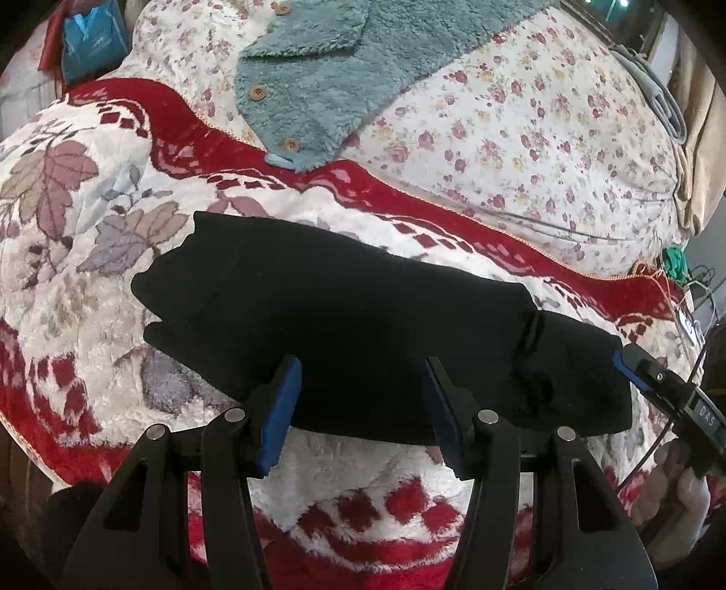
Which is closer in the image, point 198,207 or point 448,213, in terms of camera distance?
point 198,207

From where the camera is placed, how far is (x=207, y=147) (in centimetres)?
34.7

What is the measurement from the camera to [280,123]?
0.364m

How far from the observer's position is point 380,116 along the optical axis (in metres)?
0.369

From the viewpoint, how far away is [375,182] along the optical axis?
1.321 feet

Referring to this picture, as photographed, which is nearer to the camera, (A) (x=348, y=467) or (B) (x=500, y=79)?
(A) (x=348, y=467)

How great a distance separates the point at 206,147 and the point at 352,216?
27.6 centimetres

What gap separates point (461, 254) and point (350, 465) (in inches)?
10.62

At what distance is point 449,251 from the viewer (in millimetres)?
321

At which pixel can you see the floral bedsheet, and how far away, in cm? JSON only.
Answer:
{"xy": [521, 135], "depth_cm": 37.9}

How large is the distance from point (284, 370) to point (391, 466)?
0.354 feet

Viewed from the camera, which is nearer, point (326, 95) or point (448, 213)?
point (326, 95)

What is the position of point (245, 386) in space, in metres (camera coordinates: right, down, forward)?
(-0.064, 0.050, 0.143)

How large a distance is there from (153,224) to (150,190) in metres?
0.096

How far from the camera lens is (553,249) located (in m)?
0.457

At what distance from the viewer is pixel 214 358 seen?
0.144 metres

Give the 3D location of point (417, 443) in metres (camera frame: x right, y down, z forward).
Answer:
(0.038, 0.095, 0.163)

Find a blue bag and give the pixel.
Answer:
[91, 41]

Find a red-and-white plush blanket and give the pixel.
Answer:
(68, 272)

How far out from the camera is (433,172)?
0.407 meters
